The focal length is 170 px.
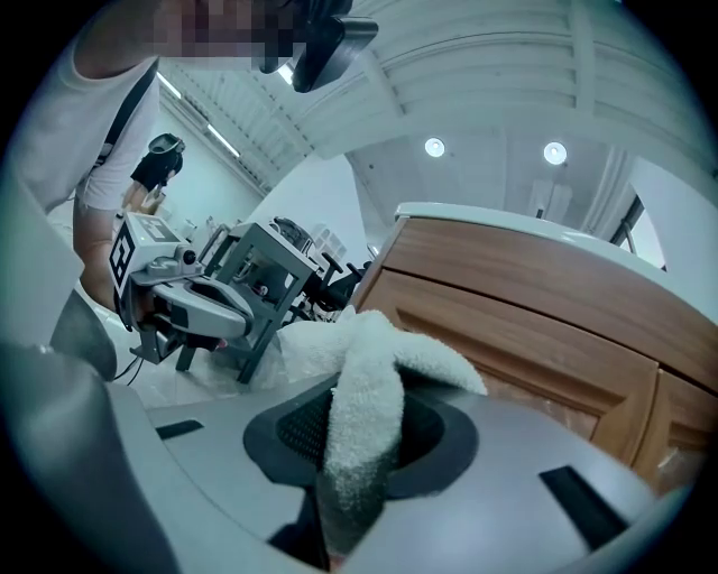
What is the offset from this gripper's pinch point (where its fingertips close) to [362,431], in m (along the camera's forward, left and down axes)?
(-0.037, -0.007, 0.019)

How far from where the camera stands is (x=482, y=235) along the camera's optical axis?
5.79 inches

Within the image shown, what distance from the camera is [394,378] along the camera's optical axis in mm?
82

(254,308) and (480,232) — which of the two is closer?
(480,232)

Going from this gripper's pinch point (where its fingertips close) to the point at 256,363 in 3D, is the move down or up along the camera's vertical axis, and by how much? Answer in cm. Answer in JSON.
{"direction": "down", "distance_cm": 41.3}

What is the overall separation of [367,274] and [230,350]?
0.970 m

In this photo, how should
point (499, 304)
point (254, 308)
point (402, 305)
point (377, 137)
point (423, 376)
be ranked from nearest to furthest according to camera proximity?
point (423, 376) → point (499, 304) → point (402, 305) → point (254, 308) → point (377, 137)

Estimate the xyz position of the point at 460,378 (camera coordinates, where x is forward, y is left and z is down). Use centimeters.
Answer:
(7.7, -5.2, 4.9)

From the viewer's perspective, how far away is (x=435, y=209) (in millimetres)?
191

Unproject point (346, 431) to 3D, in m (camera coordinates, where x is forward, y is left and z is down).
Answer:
(0.070, 0.008, 0.074)

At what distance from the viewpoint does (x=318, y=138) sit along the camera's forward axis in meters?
2.677

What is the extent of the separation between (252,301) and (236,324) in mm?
871

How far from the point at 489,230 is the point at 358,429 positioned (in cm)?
20.0

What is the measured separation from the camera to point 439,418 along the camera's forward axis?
0.183ft

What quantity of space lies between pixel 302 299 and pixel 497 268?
5.886 feet

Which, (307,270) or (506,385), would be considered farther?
(307,270)

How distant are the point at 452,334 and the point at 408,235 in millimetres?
120

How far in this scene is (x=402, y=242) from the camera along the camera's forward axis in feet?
0.630

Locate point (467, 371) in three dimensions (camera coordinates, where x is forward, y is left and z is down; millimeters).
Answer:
(78, -57, 47)

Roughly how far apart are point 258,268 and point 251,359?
626 millimetres

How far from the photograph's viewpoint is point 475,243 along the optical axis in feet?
0.486

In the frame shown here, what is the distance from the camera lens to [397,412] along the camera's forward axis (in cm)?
7.4

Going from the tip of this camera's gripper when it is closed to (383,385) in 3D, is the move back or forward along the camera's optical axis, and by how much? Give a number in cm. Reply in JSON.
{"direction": "back", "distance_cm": 2.7}

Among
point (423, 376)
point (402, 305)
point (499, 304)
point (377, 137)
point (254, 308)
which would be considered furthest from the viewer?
point (377, 137)

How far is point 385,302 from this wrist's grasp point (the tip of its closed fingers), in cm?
7.8

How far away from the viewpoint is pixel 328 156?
2.997 metres
